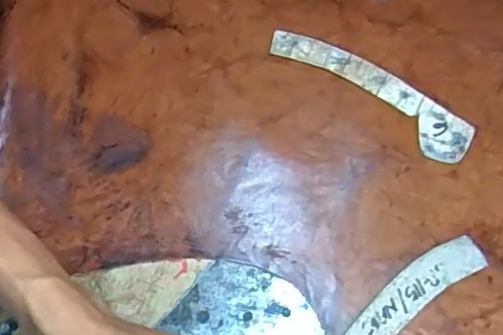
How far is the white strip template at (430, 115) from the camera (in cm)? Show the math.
Edge pixels: (277, 30), (467, 152)
Physical size ≈ 20.5 cm
Size in pixels = √((467 − 277)² + (152 − 30)²) = 226 px
Focal length ≈ 540 px
Distance = focal length × physical size / size in pixels = 540 × 20.5 / 226 = 49.0 cm
